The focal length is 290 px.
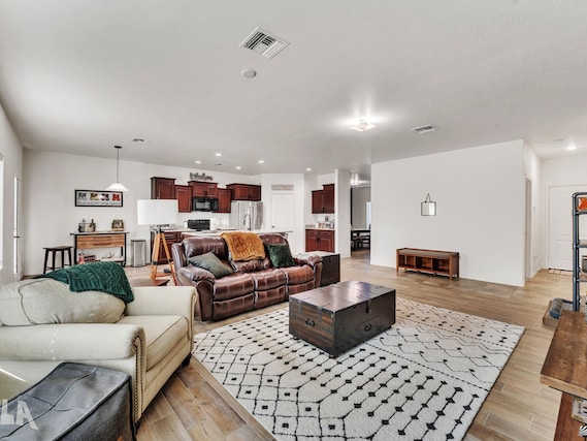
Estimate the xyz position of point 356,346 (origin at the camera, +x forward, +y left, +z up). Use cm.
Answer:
(272, -60, -120)

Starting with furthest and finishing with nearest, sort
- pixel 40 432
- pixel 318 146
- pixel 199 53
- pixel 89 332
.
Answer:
pixel 318 146 → pixel 199 53 → pixel 89 332 → pixel 40 432

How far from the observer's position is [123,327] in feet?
5.26

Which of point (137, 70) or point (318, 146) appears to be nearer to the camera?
point (137, 70)

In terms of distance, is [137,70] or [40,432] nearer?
[40,432]

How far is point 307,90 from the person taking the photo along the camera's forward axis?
303 cm

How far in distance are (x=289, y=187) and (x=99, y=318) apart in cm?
752

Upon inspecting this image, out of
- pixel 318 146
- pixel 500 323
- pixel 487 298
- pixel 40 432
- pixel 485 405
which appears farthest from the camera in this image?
pixel 318 146

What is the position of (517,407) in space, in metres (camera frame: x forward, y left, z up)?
(1.87, -1.49, -1.24)

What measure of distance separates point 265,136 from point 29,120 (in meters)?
3.37

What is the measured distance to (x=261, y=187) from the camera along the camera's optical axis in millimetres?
9249

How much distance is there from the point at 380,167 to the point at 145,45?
5760 millimetres

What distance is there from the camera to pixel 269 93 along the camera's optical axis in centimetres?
313

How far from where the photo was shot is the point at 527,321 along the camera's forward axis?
3.32 m

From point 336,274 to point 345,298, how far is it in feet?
7.45

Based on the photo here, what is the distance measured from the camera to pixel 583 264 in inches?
76.7

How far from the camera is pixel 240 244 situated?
4.34 meters

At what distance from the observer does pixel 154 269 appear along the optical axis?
160 inches

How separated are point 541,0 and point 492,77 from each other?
104 cm

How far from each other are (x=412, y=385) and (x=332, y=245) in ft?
21.3

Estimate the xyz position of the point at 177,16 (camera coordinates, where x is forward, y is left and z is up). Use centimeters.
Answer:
(191, 77, 136)

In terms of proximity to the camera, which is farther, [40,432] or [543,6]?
[543,6]

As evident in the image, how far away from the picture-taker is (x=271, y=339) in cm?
288
